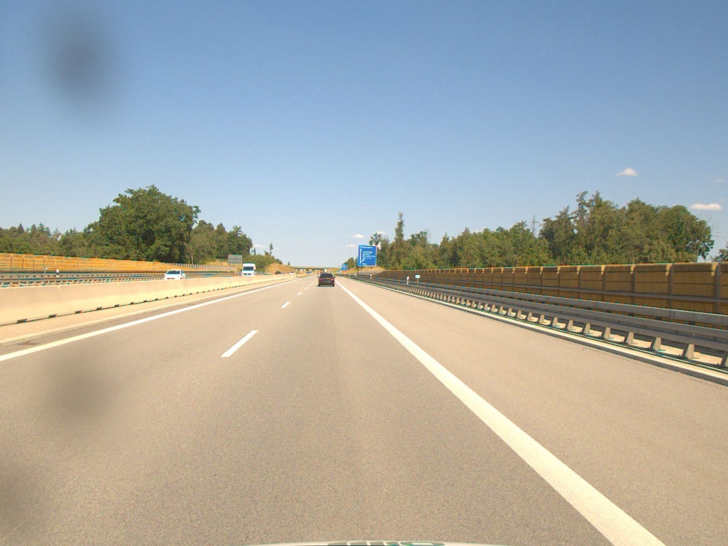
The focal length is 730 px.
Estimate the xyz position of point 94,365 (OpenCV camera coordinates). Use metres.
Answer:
(-4.26, 1.40, 11.52)

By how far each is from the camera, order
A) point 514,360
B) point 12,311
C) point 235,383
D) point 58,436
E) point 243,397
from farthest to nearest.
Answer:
point 12,311, point 514,360, point 235,383, point 243,397, point 58,436

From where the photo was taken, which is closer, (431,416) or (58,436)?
(58,436)

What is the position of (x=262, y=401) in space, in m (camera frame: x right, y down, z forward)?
(-1.21, 1.45, 8.68)

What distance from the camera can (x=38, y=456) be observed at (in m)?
5.98

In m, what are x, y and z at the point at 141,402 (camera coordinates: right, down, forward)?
(-2.58, 1.43, 8.45)

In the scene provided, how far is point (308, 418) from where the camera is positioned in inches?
306

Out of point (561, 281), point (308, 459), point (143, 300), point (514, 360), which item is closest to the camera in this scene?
point (308, 459)

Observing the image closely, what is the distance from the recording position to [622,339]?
54.9 ft

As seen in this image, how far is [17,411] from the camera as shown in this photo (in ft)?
25.6

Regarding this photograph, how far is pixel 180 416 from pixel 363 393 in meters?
2.59

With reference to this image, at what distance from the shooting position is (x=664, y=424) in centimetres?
773

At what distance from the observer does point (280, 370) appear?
452 inches

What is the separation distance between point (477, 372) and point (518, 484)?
604cm

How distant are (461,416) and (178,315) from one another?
18.2 m

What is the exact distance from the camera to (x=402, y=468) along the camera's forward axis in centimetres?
580

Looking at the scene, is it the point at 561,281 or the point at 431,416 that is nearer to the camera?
the point at 431,416

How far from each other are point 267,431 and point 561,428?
2925mm

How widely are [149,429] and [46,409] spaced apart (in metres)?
1.66

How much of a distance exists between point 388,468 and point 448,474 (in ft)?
1.60

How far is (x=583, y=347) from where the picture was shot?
15.6m

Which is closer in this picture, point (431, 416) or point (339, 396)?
point (431, 416)

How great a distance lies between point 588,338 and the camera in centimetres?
1690
